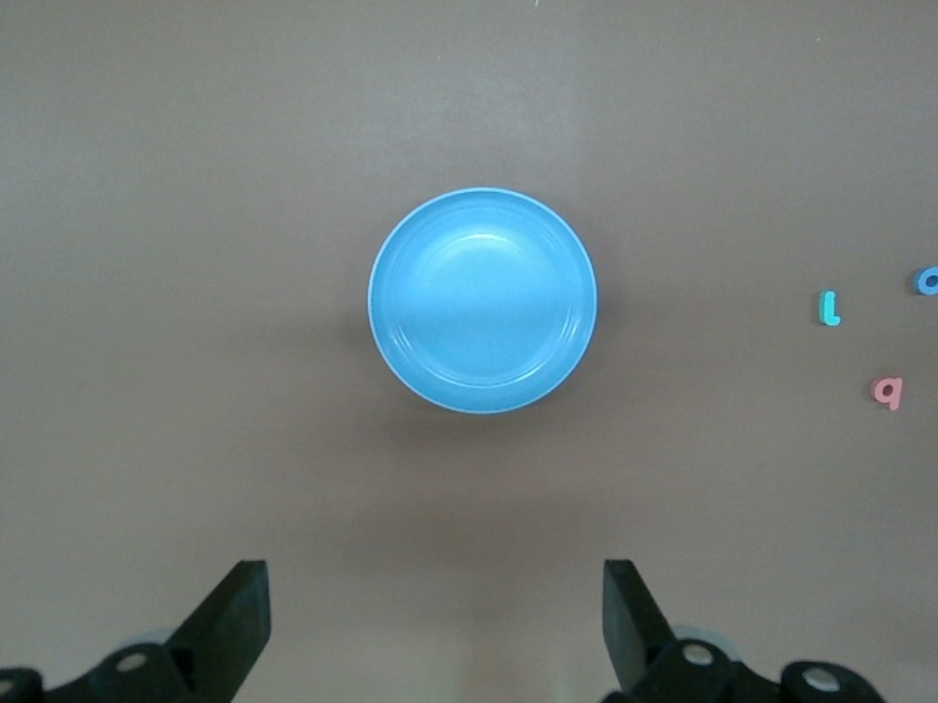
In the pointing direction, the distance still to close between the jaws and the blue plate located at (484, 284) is 13.7 inches.
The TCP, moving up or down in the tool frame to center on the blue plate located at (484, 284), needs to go 3.8 inches up.
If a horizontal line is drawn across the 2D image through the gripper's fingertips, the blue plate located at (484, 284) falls above it.
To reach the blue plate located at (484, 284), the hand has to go right.
